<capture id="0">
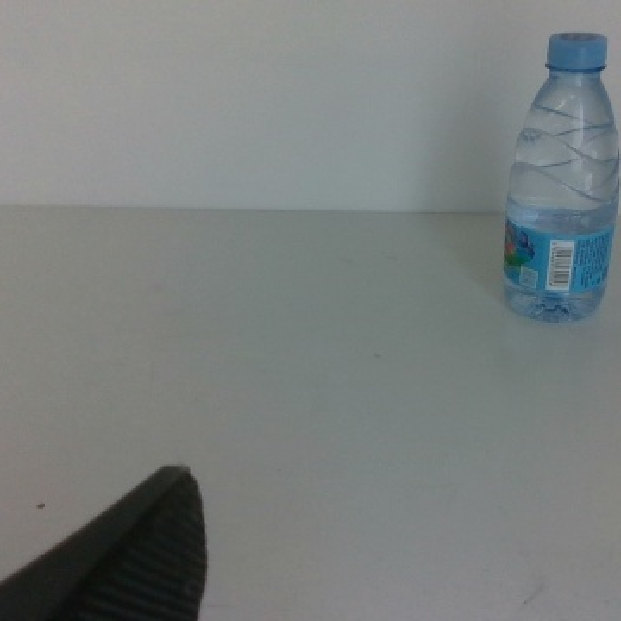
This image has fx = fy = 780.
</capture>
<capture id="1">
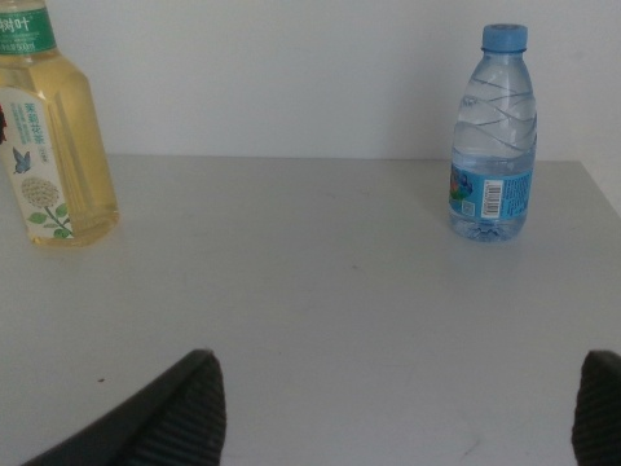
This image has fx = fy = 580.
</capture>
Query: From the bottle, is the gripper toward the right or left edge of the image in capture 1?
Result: Left
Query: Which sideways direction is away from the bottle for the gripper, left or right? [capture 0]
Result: Left
